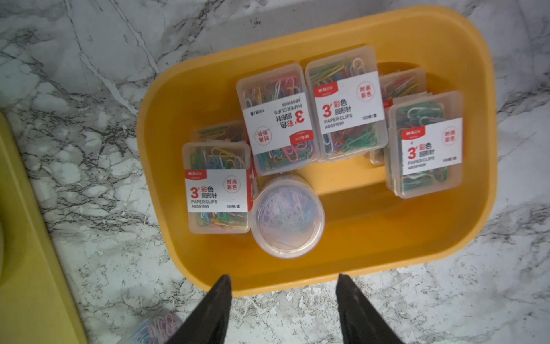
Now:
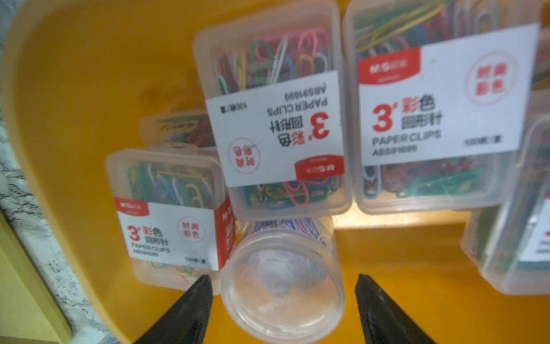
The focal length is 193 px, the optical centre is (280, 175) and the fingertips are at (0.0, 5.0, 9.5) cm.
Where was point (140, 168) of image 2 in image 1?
[198, 154]
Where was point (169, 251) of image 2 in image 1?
[216, 202]
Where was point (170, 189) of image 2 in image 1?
[218, 162]
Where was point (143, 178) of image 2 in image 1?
[200, 160]
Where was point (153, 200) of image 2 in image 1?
[209, 168]
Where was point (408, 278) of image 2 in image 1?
[366, 221]
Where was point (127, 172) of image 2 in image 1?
[190, 157]
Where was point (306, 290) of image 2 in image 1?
[301, 214]
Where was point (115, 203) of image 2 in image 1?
[185, 174]
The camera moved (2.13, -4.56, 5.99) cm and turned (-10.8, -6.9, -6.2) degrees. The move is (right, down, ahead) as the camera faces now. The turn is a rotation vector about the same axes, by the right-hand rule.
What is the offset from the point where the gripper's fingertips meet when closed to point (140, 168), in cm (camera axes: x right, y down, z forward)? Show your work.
Match in image 1: (198, 154)
Lens distortion: small
Without the rotation = (198, 154) rotated by (10.8, 6.9, 6.2) degrees = (226, 110)
Disparity in x = 226 − 140 = 86 px
Pixels from centre = 226 − 280 = -54 px
Depth = (focal length × move right − pixels from centre × move ahead) / disparity = (193 × 2.13 − (-54) × 5.99) / 86 = (411.09 − (-323.46)) / 86 = 734.55 / 86 = 8.5 cm
Right of the camera = (x − centre x) × depth / focal length = (140 − 280) × 8.5 / 193 = -6.2 cm
Down from the camera = (y − centre y) × depth / focal length = (168 − 175) × 8.5 / 193 = -0.3 cm
Offset = (right, down, depth) − fingertips = (-6.2, -0.3, 8.5) − (0.0, 5.0, 9.5) = (-6.2, -5.3, -1.0) cm
Between the fingers? no
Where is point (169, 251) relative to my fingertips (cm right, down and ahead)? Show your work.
Match in image 1: (216, 202)
Lens distortion: small
Without the rotation = (216, 202) rotated by (10.8, 6.9, 6.2) degrees = (241, 160)
Disparity in y = 160 − 251 = -91 px
Pixels from centre = 160 − 175 = -15 px
Depth = (focal length × move down − pixels from centre × move ahead) / disparity = (193 × (-4.56) − (-15) × 5.99) / (-91) = (-880.08 − (-89.85)) / (-91) = -790.23 / (-91) = 8.7 cm
Right of the camera ≈ -5.1 cm
Down from the camera ≈ 3.2 cm
Offset = (right, down, depth) − fingertips = (-5.1, 3.2, 8.7) − (0.0, 5.0, 9.5) = (-5.1, -1.8, -0.8) cm
Between the fingers? no
